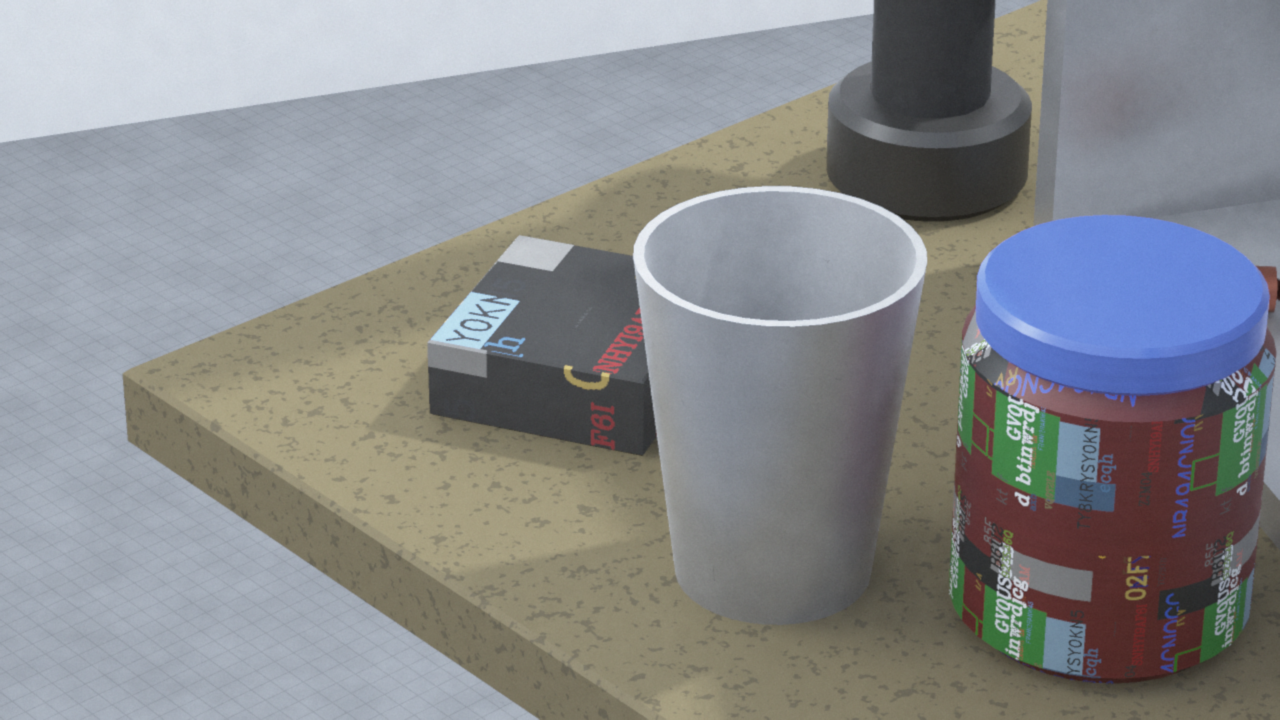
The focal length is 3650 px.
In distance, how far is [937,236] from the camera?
1280mm

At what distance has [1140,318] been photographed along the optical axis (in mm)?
1004

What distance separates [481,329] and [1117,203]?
0.769 feet

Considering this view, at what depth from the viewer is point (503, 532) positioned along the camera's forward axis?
111.4 cm

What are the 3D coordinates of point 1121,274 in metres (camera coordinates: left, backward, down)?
(-0.135, -1.025, -0.024)

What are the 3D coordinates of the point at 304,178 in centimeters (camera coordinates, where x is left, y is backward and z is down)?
(30.9, -336.8, -16.7)

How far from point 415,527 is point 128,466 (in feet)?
6.06

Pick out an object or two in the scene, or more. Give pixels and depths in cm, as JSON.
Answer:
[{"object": "cup", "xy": [777, 392], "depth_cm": 102.0}]

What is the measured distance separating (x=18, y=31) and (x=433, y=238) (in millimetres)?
452

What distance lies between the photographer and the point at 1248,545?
104.1 centimetres

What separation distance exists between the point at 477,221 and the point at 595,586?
2.22m

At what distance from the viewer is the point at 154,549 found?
282.6 centimetres

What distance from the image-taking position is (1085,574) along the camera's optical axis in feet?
3.35

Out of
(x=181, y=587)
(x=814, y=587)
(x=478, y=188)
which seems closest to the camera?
(x=814, y=587)

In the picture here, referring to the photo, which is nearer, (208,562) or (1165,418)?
(1165,418)

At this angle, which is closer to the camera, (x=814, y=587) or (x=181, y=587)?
(x=814, y=587)

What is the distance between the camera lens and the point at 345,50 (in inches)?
137.99

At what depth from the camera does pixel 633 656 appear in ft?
3.47
